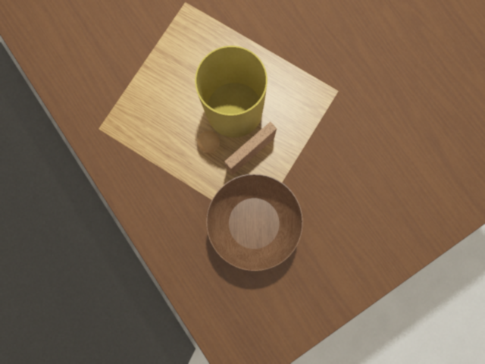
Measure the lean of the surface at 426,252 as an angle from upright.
90 degrees

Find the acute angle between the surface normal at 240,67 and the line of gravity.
89 degrees

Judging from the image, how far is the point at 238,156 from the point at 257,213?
117 mm

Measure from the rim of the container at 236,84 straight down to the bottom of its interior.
142 mm

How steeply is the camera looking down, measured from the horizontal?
82 degrees

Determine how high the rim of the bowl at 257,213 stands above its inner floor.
73 mm

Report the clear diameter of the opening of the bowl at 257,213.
153 mm

